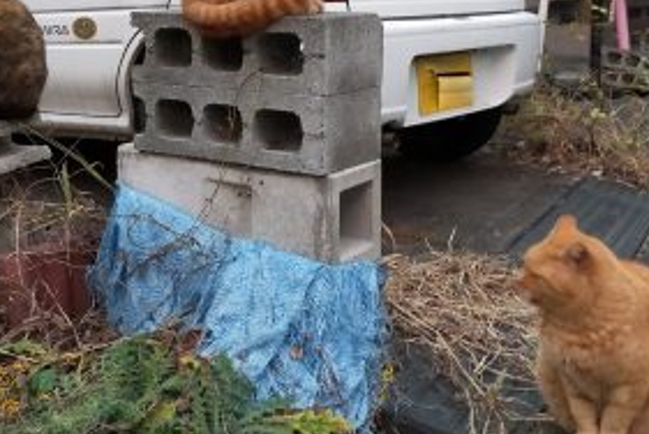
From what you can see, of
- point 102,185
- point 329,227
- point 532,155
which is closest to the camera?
point 329,227

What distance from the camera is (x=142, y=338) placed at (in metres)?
1.54

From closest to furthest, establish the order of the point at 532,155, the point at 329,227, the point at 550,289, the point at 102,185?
the point at 550,289 < the point at 329,227 < the point at 102,185 < the point at 532,155

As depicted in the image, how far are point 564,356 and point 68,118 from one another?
1.41 meters

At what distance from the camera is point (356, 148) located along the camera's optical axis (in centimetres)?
151

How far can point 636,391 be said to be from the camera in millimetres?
1248

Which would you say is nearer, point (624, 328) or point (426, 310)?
point (624, 328)

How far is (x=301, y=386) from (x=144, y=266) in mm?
410

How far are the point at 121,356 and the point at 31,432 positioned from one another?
231 millimetres

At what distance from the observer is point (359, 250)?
5.05 feet

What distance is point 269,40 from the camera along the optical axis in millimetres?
1465

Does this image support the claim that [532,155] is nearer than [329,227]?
No

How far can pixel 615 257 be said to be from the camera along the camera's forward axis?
128cm

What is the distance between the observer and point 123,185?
66.2 inches

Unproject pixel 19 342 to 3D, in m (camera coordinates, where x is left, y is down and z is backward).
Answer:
(0.57, 0.23, -1.58)

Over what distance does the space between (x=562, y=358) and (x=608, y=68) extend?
1.13 metres

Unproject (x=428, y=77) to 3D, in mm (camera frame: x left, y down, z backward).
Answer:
(-237, -319, -1915)

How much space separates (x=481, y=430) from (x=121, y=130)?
118 centimetres

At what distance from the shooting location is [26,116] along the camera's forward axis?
176 centimetres

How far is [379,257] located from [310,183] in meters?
0.26

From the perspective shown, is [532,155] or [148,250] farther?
[532,155]

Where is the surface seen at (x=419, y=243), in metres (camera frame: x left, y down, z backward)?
(-0.21, 0.06, -1.90)

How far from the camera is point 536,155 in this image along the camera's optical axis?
2251 mm
